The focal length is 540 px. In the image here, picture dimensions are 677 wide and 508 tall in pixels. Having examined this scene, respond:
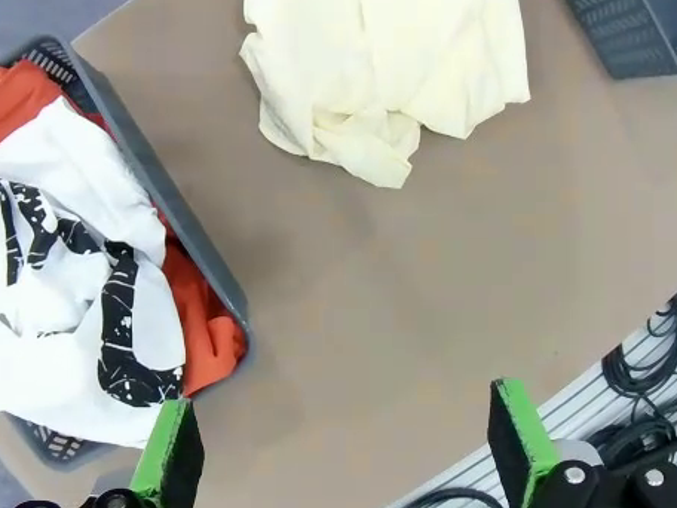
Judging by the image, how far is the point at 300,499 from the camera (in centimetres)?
55.5

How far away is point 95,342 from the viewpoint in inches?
12.04

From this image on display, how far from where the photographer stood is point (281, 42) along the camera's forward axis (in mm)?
411

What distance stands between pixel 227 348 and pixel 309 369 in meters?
0.17

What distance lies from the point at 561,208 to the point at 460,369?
0.657 ft

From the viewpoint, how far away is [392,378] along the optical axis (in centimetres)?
54.2

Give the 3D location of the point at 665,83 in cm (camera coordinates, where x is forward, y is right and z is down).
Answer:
(52.9, 38.7, -19.6)

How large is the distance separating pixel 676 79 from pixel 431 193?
34.8cm

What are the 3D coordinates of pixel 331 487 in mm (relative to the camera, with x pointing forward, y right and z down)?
(557, -6, 259)

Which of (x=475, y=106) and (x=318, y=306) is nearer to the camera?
(x=475, y=106)

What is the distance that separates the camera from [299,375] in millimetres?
530

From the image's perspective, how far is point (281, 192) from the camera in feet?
1.64

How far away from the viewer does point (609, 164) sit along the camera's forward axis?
53.4 centimetres

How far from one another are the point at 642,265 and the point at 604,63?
0.23m

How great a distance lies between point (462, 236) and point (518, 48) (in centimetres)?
19.2

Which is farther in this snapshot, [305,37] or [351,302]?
[351,302]

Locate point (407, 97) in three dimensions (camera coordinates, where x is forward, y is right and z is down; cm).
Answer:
(46.2, 6.2, -13.9)

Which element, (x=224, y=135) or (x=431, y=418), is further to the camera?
(x=431, y=418)

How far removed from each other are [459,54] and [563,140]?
0.16 meters

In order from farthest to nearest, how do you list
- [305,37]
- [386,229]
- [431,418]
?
1. [431,418]
2. [386,229]
3. [305,37]

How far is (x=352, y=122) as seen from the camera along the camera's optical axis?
1.527ft

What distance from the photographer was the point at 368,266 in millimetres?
520

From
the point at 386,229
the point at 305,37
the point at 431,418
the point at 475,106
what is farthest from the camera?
the point at 431,418
